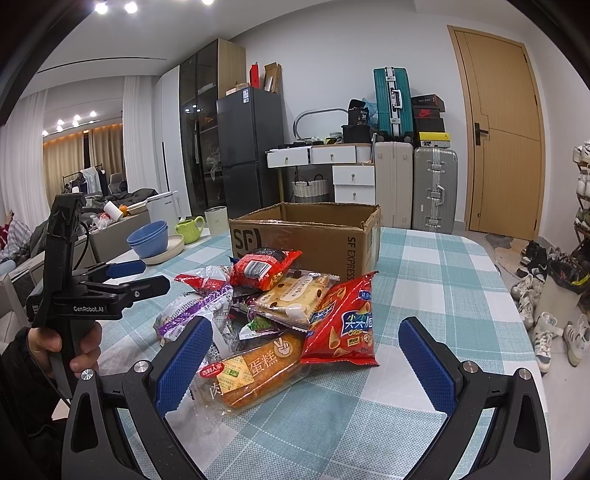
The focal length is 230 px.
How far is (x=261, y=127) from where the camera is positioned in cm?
229.4

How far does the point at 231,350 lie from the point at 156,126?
446.6 cm

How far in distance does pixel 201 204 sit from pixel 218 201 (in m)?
0.441

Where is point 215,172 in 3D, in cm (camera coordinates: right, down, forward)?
(-126.4, -116.6, 286.2)

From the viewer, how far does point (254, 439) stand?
0.146 metres

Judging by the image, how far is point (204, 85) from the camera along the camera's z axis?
7.709 feet

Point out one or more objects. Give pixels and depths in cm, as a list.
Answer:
- red crisp packet (346, 325): 19.9 cm
- orange cake packet (254, 369): 18.7 cm
- box (309, 236): 29.3 cm

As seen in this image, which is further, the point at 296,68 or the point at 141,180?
the point at 141,180

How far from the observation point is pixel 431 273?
0.382 m

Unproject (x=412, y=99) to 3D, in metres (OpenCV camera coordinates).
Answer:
(1.014, -1.479, 1.588)

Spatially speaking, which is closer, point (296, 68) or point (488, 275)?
point (488, 275)

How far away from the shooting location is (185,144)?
9.563 feet

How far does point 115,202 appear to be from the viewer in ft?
5.670

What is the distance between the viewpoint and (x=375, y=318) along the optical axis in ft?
0.950

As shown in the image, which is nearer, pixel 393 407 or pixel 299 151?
pixel 393 407

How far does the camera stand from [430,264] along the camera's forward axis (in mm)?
416

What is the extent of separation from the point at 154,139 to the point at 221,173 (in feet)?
6.193

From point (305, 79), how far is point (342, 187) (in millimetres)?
1578
